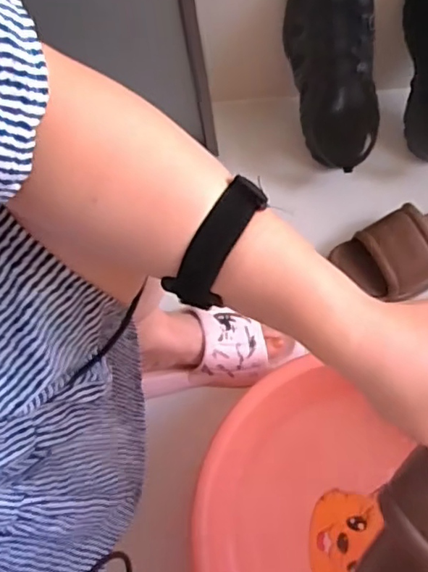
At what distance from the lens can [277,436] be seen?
2.322 ft

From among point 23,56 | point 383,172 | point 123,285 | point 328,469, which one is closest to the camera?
point 23,56

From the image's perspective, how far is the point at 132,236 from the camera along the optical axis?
0.958 feet

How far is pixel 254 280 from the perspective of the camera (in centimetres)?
28.6

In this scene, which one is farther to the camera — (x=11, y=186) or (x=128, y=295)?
(x=128, y=295)

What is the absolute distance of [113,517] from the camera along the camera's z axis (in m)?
0.577

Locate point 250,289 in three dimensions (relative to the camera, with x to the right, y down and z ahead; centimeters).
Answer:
(1.9, 0.2, 28.9)

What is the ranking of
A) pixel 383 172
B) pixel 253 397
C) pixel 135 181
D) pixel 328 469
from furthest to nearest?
1. pixel 383 172
2. pixel 328 469
3. pixel 253 397
4. pixel 135 181

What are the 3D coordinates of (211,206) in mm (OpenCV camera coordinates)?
(-1, -40, 287)

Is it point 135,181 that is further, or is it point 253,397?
point 253,397

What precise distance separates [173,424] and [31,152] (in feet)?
1.857

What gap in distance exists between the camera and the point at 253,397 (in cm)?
63.4

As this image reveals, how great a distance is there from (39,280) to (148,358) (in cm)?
36.2

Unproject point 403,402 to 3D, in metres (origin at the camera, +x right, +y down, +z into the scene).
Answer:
(0.099, 0.061, 0.294)

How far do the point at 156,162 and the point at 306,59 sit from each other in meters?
0.558

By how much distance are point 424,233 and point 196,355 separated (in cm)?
35.5

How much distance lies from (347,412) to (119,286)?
41.3 centimetres

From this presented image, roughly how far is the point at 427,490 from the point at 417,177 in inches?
24.99

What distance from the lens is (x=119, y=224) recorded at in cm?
28.8

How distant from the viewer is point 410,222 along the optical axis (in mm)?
769

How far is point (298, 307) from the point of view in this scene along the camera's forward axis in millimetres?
284

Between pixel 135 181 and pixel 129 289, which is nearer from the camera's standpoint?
pixel 135 181

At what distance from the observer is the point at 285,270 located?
28.5 cm
